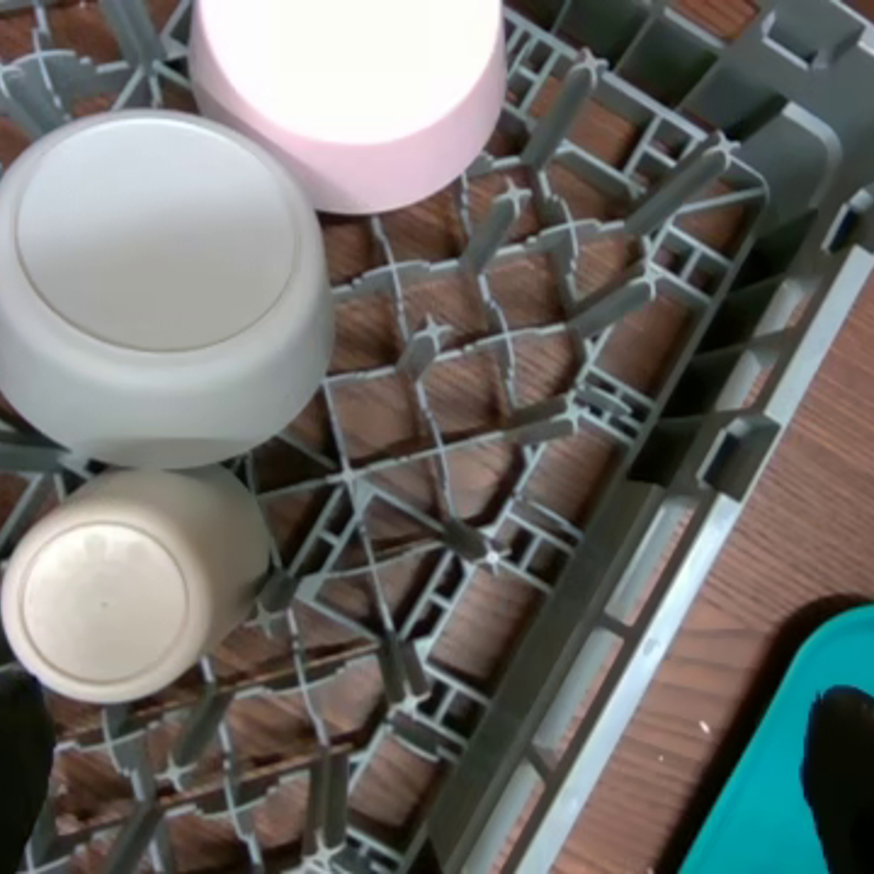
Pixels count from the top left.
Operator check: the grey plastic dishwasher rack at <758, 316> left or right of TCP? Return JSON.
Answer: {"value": "right"}
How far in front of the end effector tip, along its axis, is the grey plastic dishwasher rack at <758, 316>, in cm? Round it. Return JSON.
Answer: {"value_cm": 23}
